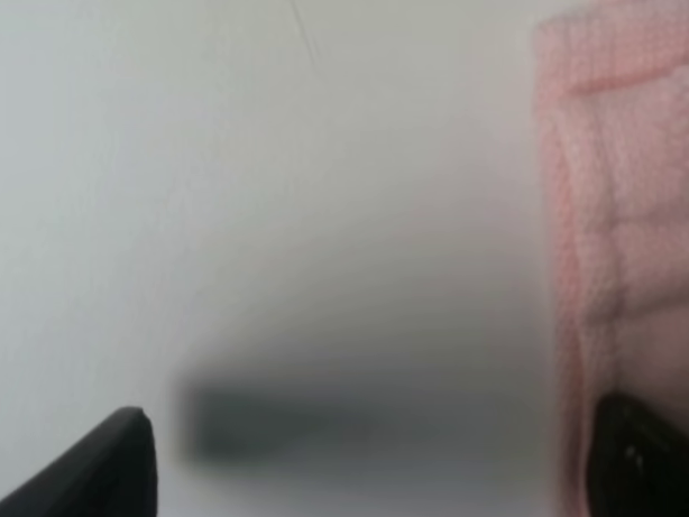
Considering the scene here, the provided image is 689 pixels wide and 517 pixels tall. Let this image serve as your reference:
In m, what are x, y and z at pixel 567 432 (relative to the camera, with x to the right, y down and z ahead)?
(0.040, 0.032, 0.124)

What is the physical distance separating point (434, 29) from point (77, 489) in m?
0.083

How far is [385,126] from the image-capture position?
10.9 centimetres

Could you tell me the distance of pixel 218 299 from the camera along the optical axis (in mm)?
122

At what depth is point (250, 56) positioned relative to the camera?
108 mm

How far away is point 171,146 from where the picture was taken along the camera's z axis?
0.113 metres

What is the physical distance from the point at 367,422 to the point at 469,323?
28 millimetres

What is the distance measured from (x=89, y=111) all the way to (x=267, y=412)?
0.203ft

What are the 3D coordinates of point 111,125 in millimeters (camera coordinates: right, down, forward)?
(-38, -22, 113)

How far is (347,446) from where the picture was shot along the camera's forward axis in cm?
13.1

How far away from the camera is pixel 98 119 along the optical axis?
4.43 inches

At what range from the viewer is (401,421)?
128 mm

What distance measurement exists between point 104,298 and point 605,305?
87mm

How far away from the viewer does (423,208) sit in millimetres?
113

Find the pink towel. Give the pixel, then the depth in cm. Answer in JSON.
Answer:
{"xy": [621, 218], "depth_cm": 11.0}
